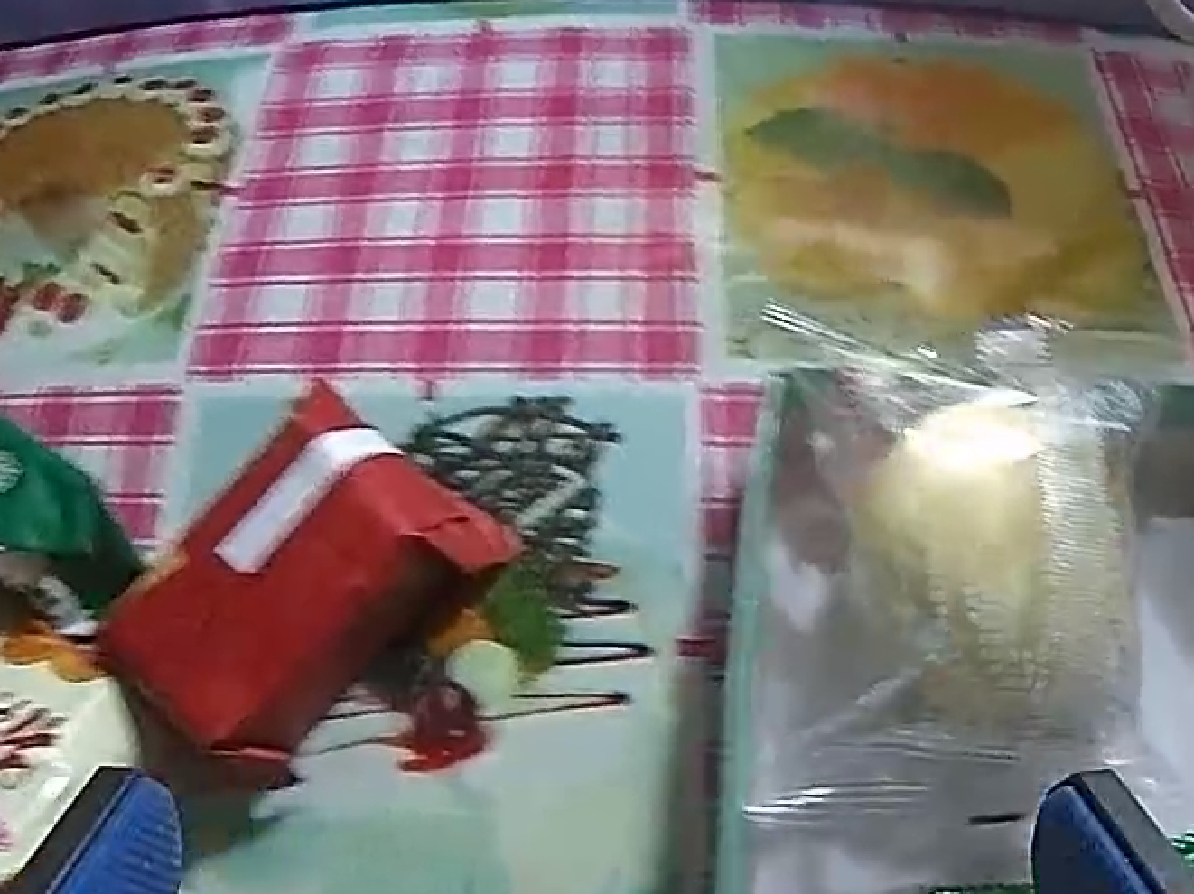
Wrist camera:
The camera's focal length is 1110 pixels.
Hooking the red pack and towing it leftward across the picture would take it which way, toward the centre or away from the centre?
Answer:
away from the centre
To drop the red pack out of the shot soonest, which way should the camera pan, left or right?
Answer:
right
